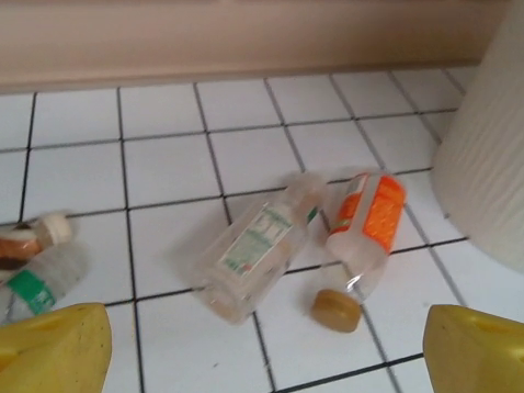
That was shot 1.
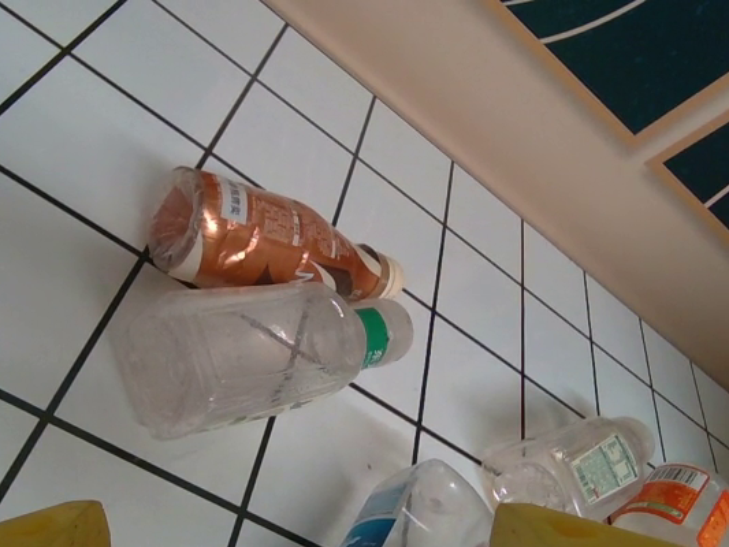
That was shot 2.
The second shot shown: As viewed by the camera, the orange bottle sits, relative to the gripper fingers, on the left.
